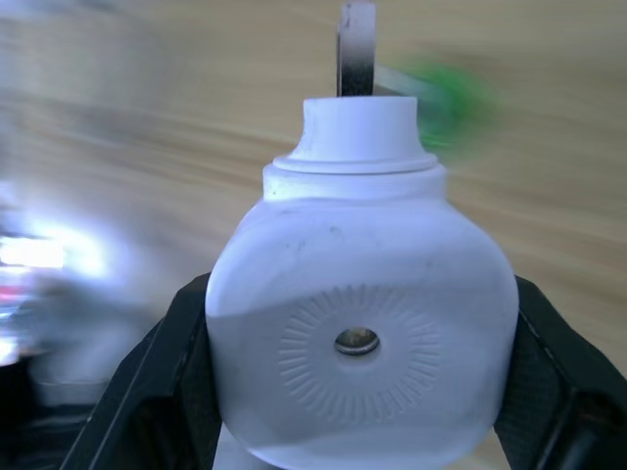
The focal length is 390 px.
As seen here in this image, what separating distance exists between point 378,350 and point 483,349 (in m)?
0.019

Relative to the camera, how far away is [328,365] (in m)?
0.072

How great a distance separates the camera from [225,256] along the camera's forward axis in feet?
0.225

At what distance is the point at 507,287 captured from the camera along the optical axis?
69 mm

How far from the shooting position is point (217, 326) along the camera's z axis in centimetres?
6.8

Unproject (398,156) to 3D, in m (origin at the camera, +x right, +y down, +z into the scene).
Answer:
(0.015, -0.014, 0.069)

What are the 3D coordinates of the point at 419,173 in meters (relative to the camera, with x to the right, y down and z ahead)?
(0.019, -0.011, 0.069)

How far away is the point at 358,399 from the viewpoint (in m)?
0.074

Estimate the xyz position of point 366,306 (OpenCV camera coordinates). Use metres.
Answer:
(0.009, 0.013, 0.068)

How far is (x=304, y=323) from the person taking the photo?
6.8 centimetres

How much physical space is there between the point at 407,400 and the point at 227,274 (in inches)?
1.67

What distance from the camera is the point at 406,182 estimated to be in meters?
0.067

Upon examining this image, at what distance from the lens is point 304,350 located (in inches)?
2.77

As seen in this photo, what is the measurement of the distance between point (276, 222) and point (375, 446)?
4.9cm

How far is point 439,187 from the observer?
0.234 feet

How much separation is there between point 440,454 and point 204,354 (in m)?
0.050
